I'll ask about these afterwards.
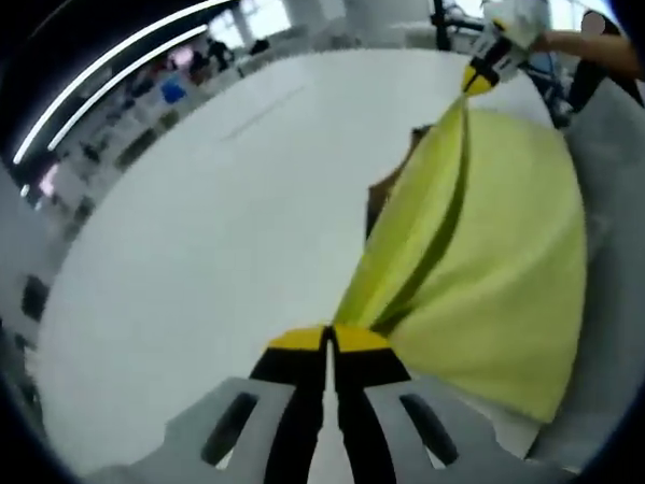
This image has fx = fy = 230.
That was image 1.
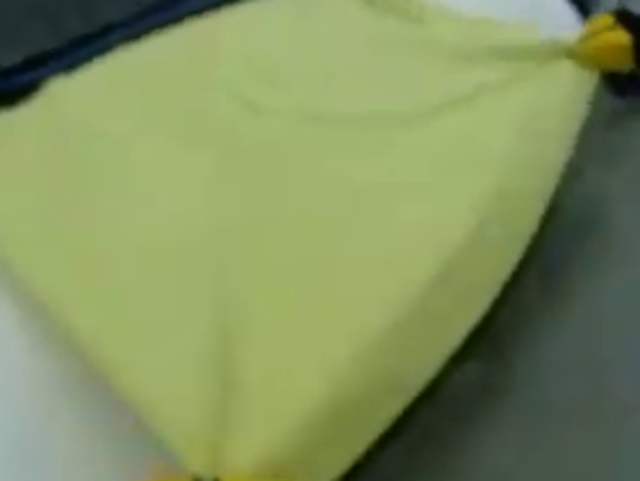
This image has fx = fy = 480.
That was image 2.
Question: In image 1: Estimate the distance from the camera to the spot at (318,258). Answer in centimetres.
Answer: 19.3 centimetres

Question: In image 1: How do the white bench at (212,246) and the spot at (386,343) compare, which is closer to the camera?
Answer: The spot at (386,343)

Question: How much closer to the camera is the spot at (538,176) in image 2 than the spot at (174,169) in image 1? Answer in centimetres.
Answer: 17.1 centimetres

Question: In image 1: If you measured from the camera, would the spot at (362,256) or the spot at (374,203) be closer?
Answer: The spot at (362,256)

